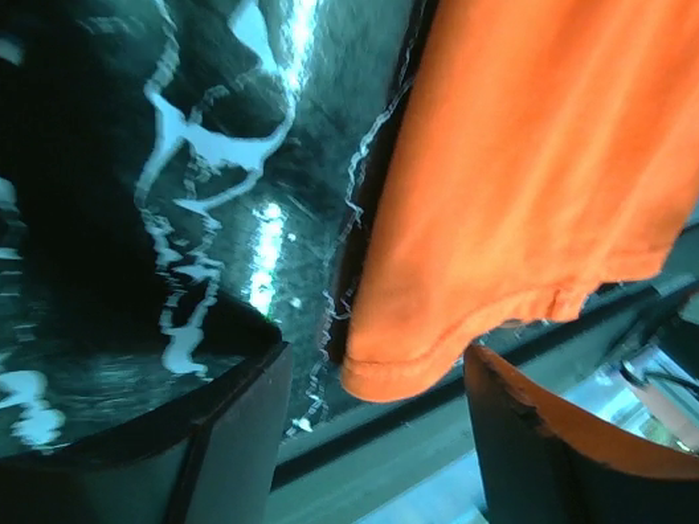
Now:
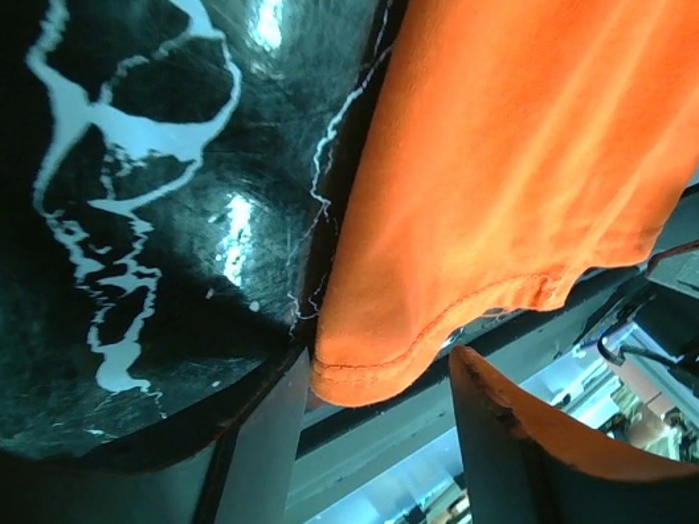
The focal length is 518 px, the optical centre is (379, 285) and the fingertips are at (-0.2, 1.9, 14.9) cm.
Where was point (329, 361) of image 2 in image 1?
[359, 357]
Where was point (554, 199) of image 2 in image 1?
[561, 213]
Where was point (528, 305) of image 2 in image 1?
[544, 315]
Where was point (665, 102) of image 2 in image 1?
[657, 125]
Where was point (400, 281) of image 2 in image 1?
[423, 283]
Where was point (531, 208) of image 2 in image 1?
[541, 221]
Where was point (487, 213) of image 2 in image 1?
[501, 225]
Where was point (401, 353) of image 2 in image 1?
[424, 353]
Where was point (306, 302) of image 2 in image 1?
[339, 302]
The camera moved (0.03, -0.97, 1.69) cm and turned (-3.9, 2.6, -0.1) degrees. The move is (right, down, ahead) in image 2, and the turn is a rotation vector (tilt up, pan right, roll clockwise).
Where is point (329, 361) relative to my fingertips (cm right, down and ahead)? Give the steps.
Match in image 1: (359, 357)
Lens distortion: small
Without the rotation = (359, 357) rotated by (3.9, -2.6, 0.1) degrees = (336, 321)
Disparity in y = 321 - 361 = -40 px
Pixels from centre = 321 - 285 = 36 px
Depth = (focal length × move down - pixels from centre × move ahead) / disparity = (518 × (-0.97) - 36 × 1.69) / (-40) = (-502.46 - 60.84) / (-40) = -563.3 / (-40) = 14.1 cm
Right of the camera = (x - centre x) × depth / focal length = (329 - 379) × 14.1 / 518 = -1.4 cm
Down from the camera = (y - centre y) × depth / focal length = (361 - 285) × 14.1 / 518 = 2.1 cm
Offset = (right, down, depth) - fingertips = (-1.4, 2.1, 14.1) - (-0.2, 1.9, 14.9) = (-1.2, 0.2, -0.8) cm
Between the fingers? yes
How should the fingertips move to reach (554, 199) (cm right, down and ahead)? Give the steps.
Match in image 1: (561, 213)
Lens distortion: small
Without the rotation = (561, 213) rotated by (3.9, -2.6, 0.1) degrees = (537, 178)
Disparity in y = 178 - 199 = -21 px
Pixels from centre = 178 - 285 = -107 px
Depth = (focal length × move down - pixels from centre × move ahead) / disparity = (518 × (-0.97) - (-107) × 1.69) / (-21) = (-502.46 - (-180.83)) / (-21) = -321.63 / (-21) = 15.3 cm
Right of the camera = (x - centre x) × depth / focal length = (554 - 379) × 15.3 / 518 = 5.2 cm
Down from the camera = (y - centre y) × depth / focal length = (199 - 285) × 15.3 / 518 = -2.5 cm
Offset = (right, down, depth) - fingertips = (5.2, -2.5, 15.3) - (-0.2, 1.9, 14.9) = (5.4, -4.4, 0.4) cm
Between the fingers? no
